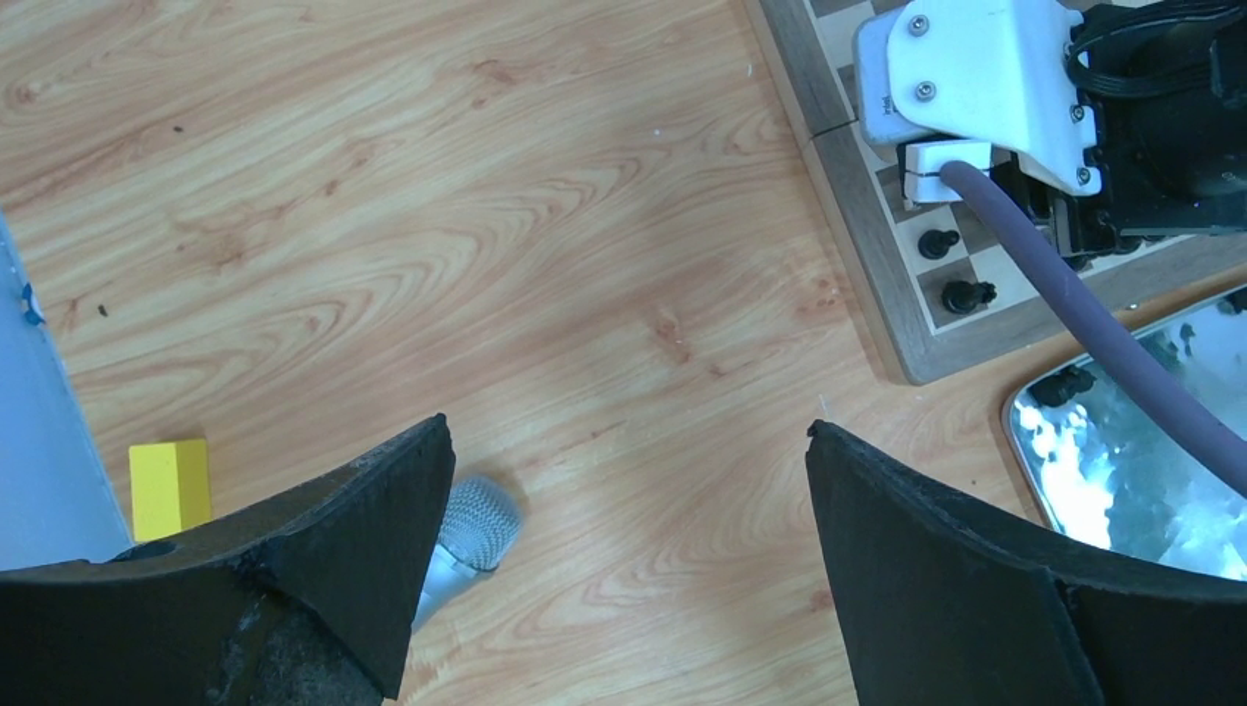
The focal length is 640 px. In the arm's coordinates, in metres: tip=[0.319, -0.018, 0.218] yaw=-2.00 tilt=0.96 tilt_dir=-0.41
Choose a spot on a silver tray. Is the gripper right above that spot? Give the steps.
Silver tray: pixel (1128, 493)
Going straight down, the gripper lands at: (638, 414)
Error right in the image ≈ 0.275 m
Error up in the image ≈ -0.041 m
Image right, in the arm's axes = (cos(yaw), sin(yaw)) = (cos(-2.00), sin(-2.00)) = (-0.416, -0.909)
Image up, in the arm's axes = (-sin(yaw), cos(yaw)) = (0.909, -0.416)
Move = error right × image right + error up × image up = 0.275 × (-0.416, -0.909) + (-0.041) × (0.909, -0.416) = (-0.152, -0.233) m
Goal = tip + move = (0.319, -0.018) + (-0.152, -0.233) = (0.167, -0.251) m
Distance to move = √((-0.152)² + (-0.233)²) = 0.278 m
Lined up (within 0.02 m)? 0.278 ≥ 0.02, so no
